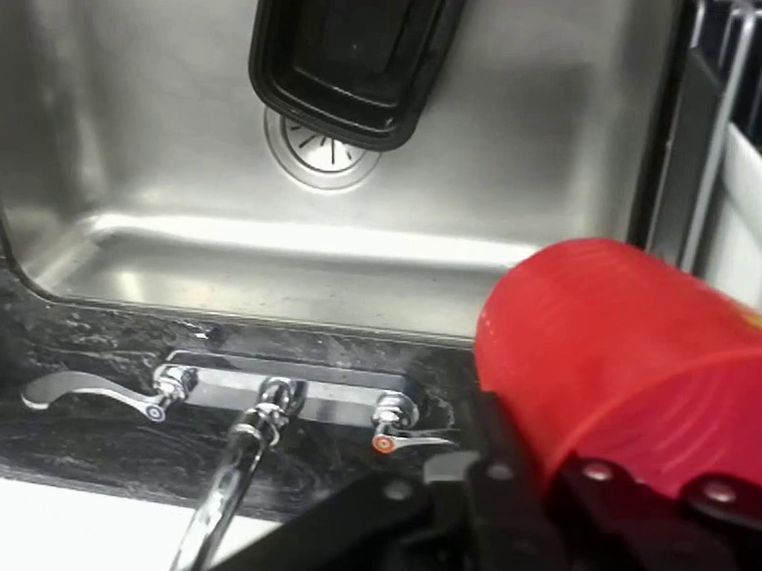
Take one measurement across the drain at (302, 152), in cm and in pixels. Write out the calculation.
True span ≈ 10.2 cm
Opposite edges: (267, 138), (364, 178)
Apparent span = √((364 − 267)² + (178 − 138)²) = 105 px
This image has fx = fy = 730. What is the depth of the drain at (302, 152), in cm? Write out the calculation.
Depth = focal length × true span ÷ apparent span = 730 × 10.2 ÷ 105 = 70.9 cm
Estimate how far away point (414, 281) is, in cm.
71.8
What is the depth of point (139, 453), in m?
0.791
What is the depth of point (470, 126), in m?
0.662
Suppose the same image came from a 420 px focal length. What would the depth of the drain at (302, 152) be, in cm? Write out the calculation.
Depth = focal length × true span ÷ apparent span = 420 × 10.2 ÷ 105 = 40.8 cm
